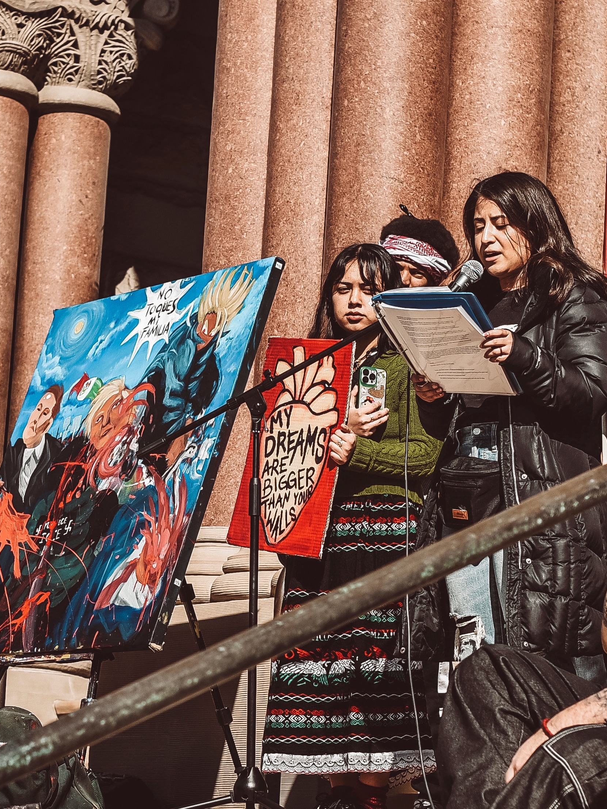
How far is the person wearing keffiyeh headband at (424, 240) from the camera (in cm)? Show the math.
Edges: (402, 204), (402, 286)
True size ≈ 29.0 cm
Size in pixels = 286 - 204 = 82 px
Focal length ≈ 1410 px
Depth = focal length · true size / size in pixels = 1410 · 29.0 / 82 = 498.7 cm
